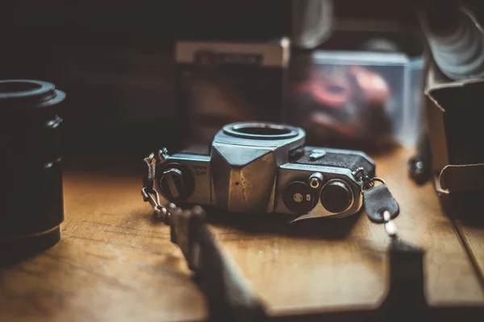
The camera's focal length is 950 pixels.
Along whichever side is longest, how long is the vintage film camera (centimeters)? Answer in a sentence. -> It measures roughly 13.6cm.
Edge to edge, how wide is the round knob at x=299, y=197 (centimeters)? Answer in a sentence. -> It measures about 2.2cm.
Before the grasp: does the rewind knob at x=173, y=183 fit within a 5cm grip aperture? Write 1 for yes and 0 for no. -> 1
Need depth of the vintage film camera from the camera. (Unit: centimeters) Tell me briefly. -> About 59.5cm from the camera.
